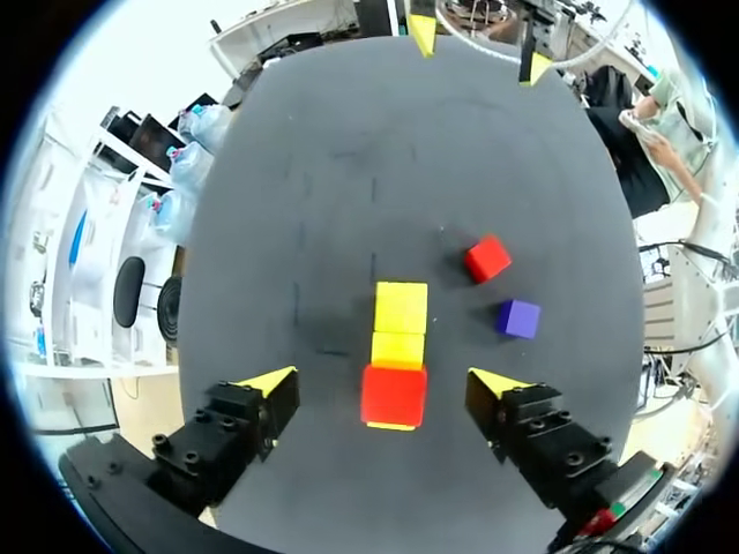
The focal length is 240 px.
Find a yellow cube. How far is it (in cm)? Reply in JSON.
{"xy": [398, 351], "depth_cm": 14.2}
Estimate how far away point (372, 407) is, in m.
0.113
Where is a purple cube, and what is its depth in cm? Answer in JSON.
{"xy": [516, 320], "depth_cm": 18.9}
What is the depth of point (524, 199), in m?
0.237
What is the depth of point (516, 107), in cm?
26.1
